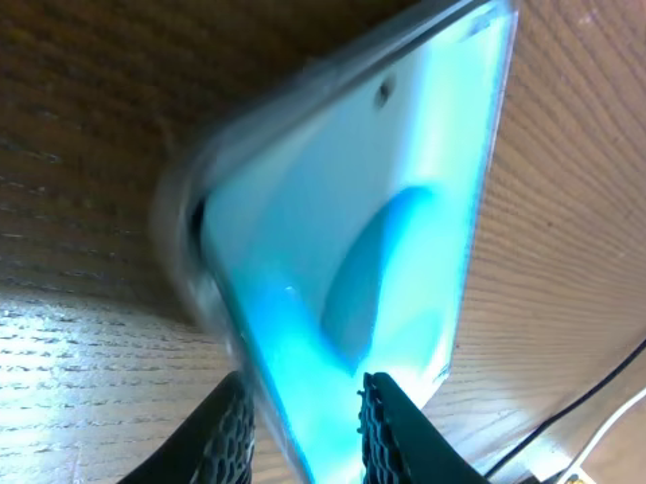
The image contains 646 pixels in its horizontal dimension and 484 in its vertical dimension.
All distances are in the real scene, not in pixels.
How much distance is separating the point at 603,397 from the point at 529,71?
50.7 cm

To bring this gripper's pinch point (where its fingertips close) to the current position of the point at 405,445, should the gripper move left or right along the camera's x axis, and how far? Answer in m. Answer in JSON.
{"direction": "right", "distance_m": 0.017}

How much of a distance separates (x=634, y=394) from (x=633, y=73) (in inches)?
22.30

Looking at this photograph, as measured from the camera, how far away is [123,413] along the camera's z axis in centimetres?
9.8

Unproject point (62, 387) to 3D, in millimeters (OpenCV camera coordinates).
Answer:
(-52, 29, 84)

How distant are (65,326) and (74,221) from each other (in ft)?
0.07

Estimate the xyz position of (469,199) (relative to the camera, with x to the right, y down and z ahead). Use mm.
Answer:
(38, -11, 115)

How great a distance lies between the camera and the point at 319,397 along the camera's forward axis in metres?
0.12

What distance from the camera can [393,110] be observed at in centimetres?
8.1

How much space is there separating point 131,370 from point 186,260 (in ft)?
0.10

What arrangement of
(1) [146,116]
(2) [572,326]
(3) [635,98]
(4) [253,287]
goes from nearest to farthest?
1. (1) [146,116]
2. (4) [253,287]
3. (3) [635,98]
4. (2) [572,326]

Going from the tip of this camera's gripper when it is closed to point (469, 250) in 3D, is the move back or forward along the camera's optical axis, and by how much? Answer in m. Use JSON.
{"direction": "forward", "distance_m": 0.042}

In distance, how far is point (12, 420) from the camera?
0.269ft

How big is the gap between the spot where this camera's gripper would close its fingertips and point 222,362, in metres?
0.02

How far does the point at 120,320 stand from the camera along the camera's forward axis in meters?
0.08

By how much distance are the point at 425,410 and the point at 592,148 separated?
0.13m

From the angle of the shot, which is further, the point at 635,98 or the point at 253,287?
the point at 635,98

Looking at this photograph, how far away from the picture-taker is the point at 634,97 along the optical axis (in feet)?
0.44

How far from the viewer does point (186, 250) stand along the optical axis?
0.08 m

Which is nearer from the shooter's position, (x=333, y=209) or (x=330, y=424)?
(x=333, y=209)

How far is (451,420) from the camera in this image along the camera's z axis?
0.24 meters

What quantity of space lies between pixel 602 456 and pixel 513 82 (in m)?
0.94

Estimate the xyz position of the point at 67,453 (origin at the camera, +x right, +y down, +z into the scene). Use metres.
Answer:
(-0.058, 0.048, 0.096)

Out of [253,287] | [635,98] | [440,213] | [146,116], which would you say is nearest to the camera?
[146,116]

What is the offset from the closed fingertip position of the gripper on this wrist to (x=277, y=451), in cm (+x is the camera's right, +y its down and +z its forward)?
(-1.1, 3.7, 5.1)

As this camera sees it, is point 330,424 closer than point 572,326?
Yes

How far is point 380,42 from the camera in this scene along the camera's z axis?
7.4 cm
